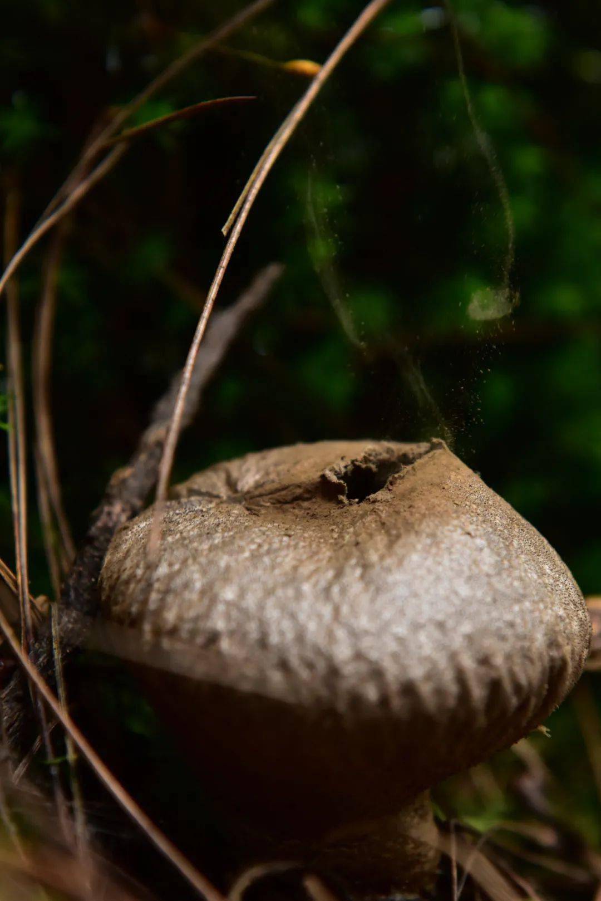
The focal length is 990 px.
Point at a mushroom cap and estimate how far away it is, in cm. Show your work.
Location: (346, 625)
Edges: (104, 610), (587, 638)
Apparent size = √((587 - 104)² + (638 - 610)²) = 484 px
Real size ≈ 3.5 cm
Depth = focal length × real size / apparent size = 990 × 3.5 / 484 = 7.2 cm
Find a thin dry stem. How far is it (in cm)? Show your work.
Location: (174, 118)
Edges: (104, 145), (253, 96)
Apparent size = √((253 - 104)² + (145 - 96)²) = 157 px
Real size ≈ 1.4 cm
Depth = focal length × real size / apparent size = 990 × 1.4 / 157 = 8.8 cm
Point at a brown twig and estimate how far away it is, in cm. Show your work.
Location: (154, 444)
Edges: (65, 603), (273, 263)
Apparent size = √((273 - 65)² + (603 - 263)²) = 399 px
Real size ≈ 3.9 cm
Depth = focal length × real size / apparent size = 990 × 3.9 / 399 = 9.7 cm
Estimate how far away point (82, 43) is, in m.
0.116
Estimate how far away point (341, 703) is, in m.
0.068
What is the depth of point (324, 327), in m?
0.133
